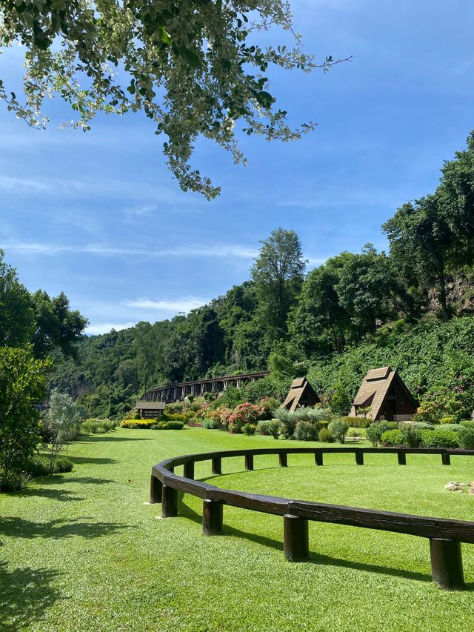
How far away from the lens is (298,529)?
14.4 feet

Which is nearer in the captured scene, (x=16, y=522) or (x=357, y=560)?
(x=357, y=560)

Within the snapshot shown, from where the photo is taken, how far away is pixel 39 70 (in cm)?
435

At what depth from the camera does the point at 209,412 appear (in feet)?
155

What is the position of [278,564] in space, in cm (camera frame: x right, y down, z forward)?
(43, 258, 422)

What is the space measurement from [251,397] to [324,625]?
135 feet

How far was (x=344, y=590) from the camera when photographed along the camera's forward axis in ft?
11.7

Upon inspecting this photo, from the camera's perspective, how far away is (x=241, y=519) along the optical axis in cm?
630

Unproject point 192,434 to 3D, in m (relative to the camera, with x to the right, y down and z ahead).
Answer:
(-3.31, 8.91, 30.66)

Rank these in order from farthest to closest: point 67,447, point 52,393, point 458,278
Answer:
point 458,278 > point 67,447 > point 52,393

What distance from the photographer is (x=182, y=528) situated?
18.7 feet

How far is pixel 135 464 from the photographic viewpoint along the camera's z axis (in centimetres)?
1358

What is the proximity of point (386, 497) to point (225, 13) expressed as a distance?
7677 mm

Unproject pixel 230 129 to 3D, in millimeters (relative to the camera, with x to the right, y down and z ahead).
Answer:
(-68, -2009, 4387)

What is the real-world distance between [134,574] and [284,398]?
36919 millimetres

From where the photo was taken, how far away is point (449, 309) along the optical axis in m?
42.5

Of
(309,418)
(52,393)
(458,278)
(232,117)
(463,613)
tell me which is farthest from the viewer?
(458,278)

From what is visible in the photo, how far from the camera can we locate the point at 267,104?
4055mm

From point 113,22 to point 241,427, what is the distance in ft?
93.3

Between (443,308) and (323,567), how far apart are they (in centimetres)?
3913

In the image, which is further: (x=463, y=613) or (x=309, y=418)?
(x=309, y=418)

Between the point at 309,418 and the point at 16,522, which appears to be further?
the point at 309,418

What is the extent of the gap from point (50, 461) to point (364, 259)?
40693mm
